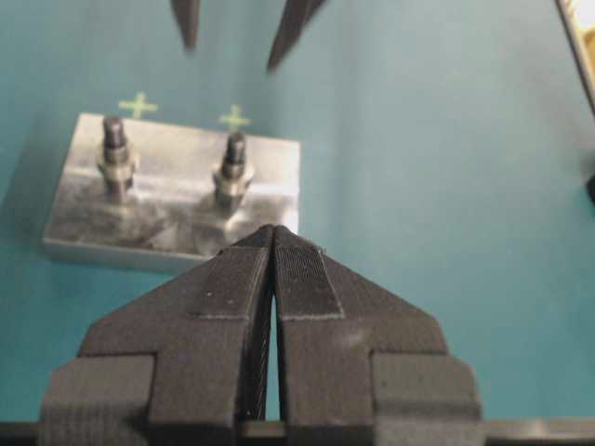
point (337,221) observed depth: 40.6 centimetres
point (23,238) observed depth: 36.1 centimetres
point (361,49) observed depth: 51.0 centimetres
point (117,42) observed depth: 46.7 centimetres
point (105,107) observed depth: 42.8 centimetres
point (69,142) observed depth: 40.6 centimetres
